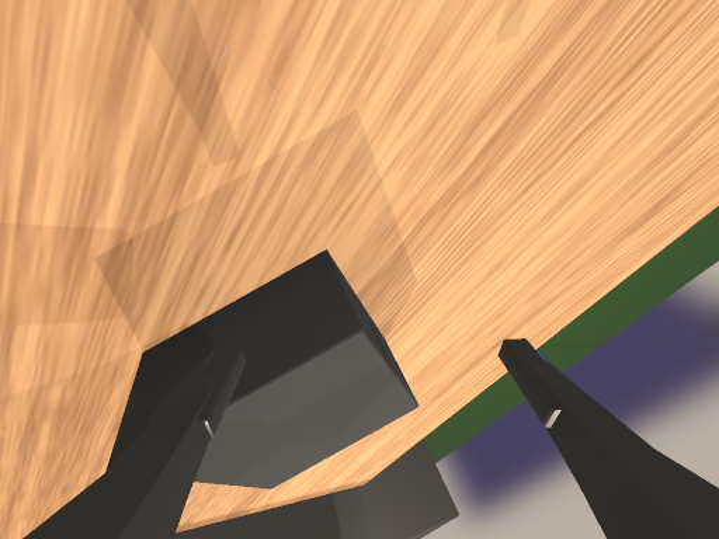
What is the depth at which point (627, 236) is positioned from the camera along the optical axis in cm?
27.0

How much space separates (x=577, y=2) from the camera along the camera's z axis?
4.62 inches

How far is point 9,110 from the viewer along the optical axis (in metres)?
0.081

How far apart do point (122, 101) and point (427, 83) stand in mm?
116

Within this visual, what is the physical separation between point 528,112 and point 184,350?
0.736 ft

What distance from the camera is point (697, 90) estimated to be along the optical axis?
0.176 m

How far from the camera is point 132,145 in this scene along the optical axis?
9.6cm

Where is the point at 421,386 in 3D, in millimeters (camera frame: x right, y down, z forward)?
(78, 146, 329)

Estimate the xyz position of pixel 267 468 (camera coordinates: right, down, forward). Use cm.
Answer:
(-5.7, 12.2, 16.3)

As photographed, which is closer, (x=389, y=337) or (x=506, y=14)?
(x=506, y=14)

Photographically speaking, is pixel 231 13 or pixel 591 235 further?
pixel 591 235

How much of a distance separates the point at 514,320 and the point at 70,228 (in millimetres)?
360

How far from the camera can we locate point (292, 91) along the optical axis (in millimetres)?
102

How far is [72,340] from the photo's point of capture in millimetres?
134

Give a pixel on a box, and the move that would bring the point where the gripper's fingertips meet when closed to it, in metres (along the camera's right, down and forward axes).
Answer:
(284, 381), offset (-0.038, 0.015, 0.006)

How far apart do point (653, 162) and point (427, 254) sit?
0.200 meters

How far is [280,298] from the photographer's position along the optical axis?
0.139 m
